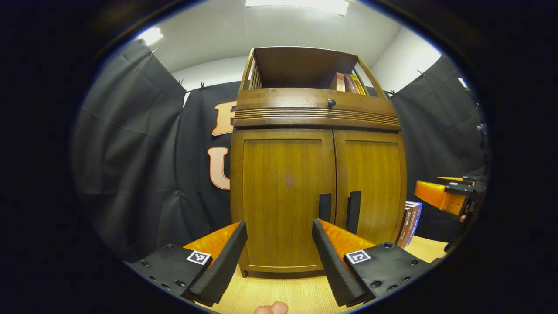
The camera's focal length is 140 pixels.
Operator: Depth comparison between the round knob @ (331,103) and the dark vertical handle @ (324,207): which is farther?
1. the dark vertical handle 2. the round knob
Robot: 2.
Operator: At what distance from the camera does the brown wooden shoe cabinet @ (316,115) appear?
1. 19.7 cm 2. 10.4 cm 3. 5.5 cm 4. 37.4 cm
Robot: 4.
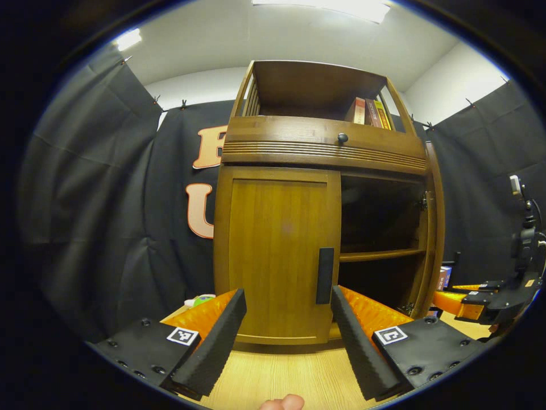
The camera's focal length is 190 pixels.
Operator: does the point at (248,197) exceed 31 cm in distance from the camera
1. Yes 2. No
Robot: 1.
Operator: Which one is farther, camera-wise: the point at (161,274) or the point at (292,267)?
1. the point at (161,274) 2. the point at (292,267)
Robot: 1.
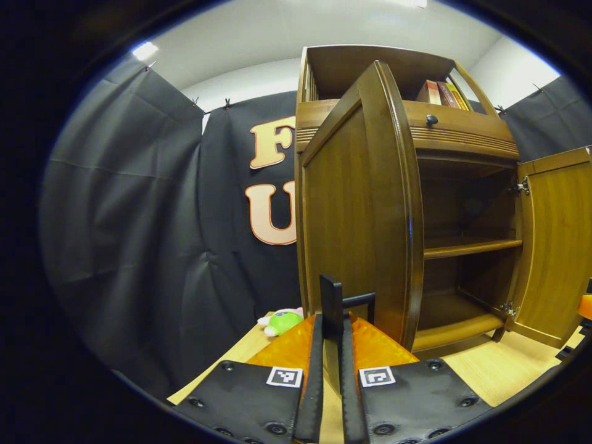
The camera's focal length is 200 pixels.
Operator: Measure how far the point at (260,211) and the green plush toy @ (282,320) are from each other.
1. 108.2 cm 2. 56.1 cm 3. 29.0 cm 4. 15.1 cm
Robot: 2.
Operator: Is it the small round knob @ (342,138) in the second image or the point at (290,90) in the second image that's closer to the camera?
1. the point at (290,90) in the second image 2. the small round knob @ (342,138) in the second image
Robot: 2.
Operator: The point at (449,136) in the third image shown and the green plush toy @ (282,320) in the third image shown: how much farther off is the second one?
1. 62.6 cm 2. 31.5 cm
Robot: 2.
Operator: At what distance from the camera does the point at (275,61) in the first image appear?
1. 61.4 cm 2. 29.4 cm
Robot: 1.
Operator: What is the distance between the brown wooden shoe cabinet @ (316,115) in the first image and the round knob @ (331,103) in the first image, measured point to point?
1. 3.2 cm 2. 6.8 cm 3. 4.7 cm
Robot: 2.
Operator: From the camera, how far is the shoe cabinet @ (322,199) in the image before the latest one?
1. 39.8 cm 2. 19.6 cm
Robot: 1.
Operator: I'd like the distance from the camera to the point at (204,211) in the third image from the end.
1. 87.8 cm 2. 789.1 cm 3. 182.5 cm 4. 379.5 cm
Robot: 1.
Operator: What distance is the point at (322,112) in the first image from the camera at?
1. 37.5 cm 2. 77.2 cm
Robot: 1.
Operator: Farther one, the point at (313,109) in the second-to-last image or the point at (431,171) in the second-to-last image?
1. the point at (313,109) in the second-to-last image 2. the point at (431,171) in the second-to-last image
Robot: 1.
